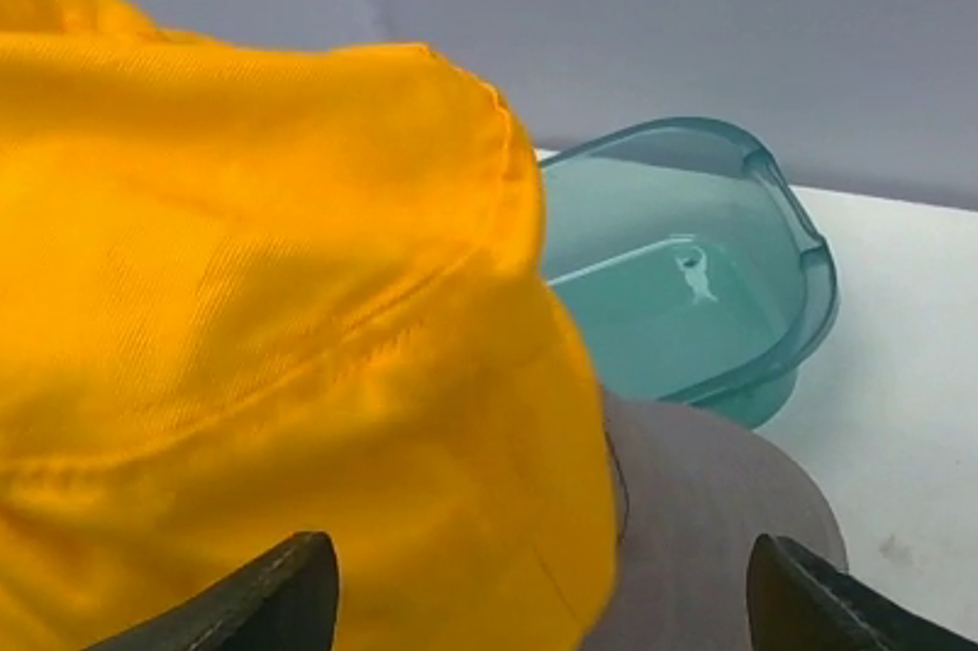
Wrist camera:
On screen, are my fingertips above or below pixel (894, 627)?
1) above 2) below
1) above
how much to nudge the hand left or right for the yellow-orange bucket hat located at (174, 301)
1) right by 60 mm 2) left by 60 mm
2) left by 60 mm
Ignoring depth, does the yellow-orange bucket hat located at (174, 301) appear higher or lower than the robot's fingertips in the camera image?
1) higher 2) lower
1) higher
